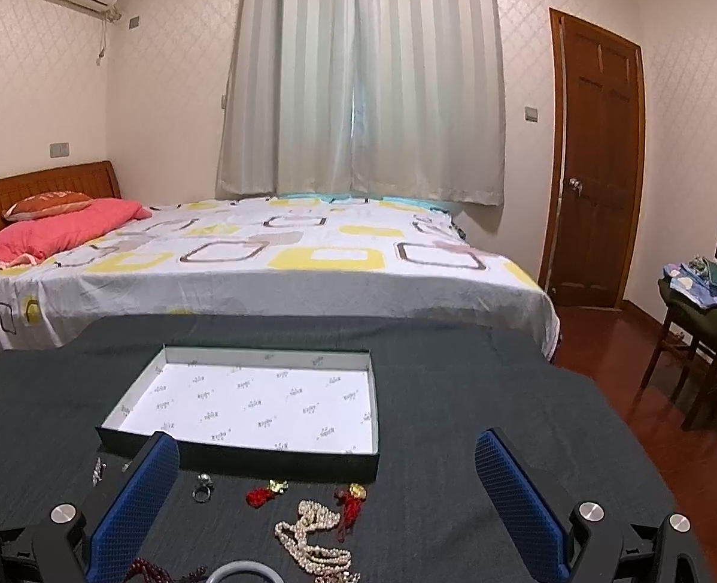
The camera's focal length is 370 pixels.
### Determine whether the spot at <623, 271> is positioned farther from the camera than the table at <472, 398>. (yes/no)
yes

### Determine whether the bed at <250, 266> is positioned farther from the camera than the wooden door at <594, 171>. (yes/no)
no

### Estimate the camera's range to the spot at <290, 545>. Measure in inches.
Estimated at 9.9 inches.

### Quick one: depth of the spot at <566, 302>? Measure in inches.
Roughly 88.3 inches from the viewpoint.

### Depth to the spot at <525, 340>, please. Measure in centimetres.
Somewhere near 68.1 centimetres.

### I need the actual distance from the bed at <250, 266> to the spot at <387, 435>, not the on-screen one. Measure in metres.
I get 0.518 metres.

